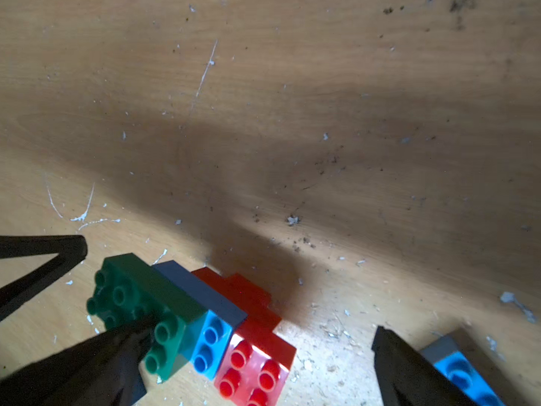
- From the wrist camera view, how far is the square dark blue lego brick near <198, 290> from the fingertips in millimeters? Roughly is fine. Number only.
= 49
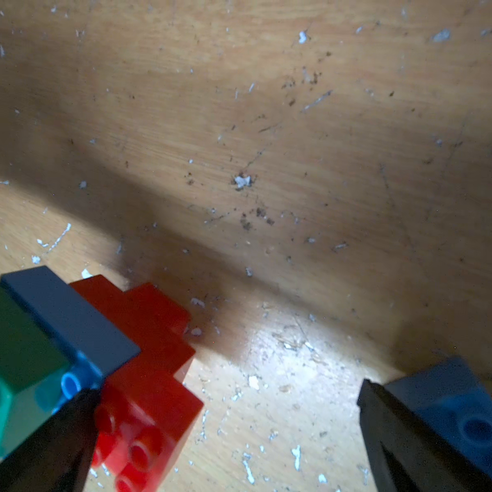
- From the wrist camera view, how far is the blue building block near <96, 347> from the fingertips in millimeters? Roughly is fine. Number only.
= 47
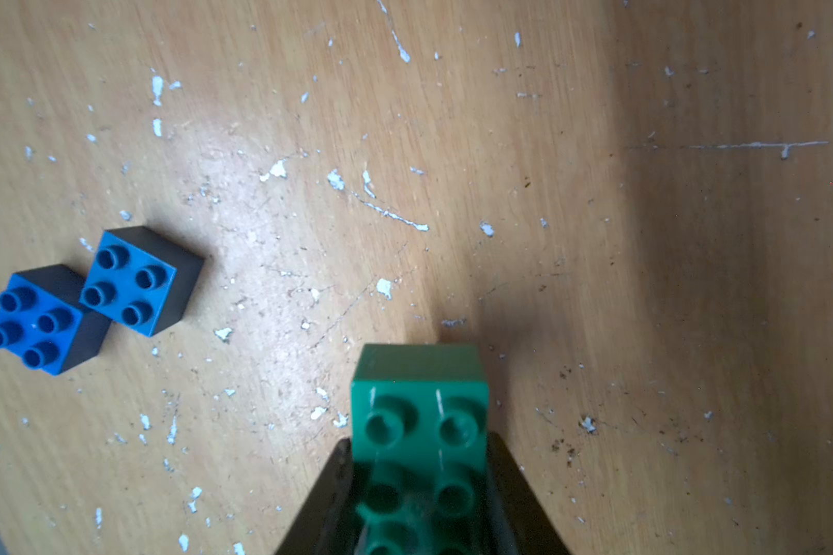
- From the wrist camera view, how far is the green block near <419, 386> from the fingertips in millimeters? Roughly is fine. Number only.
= 28
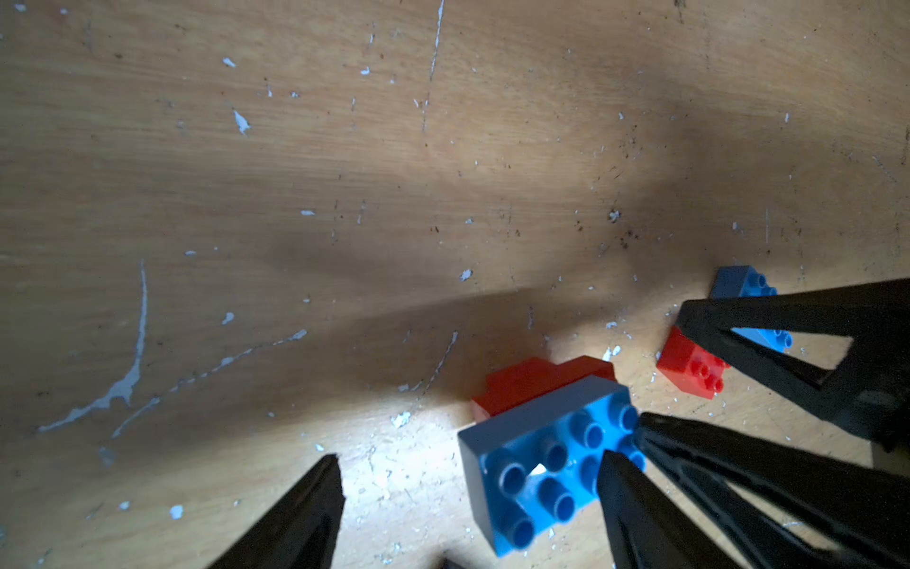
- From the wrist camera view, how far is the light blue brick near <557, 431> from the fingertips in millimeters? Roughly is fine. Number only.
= 39
